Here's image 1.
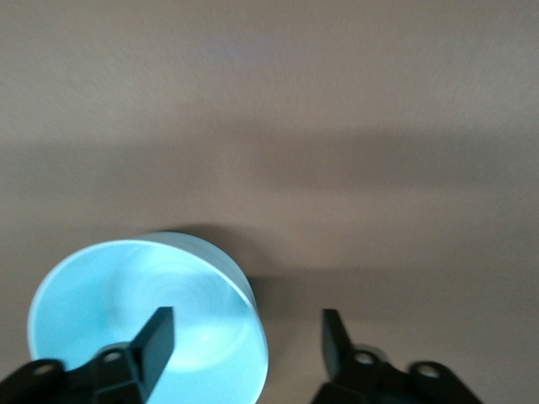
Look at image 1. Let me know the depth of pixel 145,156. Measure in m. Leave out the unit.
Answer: 0.179
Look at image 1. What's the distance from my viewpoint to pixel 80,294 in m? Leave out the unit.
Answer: 0.175
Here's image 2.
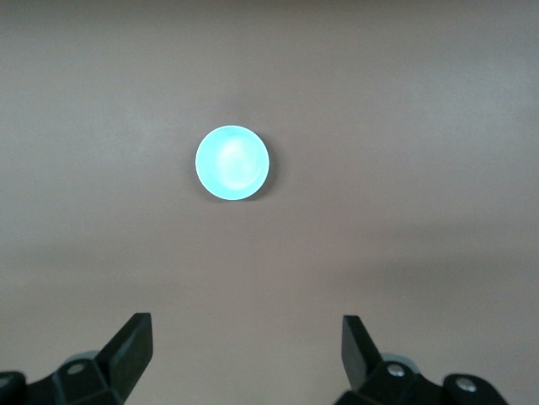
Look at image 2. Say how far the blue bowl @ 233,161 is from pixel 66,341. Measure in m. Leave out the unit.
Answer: 0.479
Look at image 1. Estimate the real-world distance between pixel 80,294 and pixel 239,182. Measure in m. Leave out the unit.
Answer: 0.105
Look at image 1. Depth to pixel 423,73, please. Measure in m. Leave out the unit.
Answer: 0.163
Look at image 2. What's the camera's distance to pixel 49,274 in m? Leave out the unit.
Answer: 0.611
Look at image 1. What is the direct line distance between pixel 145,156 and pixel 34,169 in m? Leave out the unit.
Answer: 0.067
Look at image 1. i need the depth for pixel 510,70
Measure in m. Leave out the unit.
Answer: 0.161
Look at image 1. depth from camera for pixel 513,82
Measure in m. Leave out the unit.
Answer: 0.162
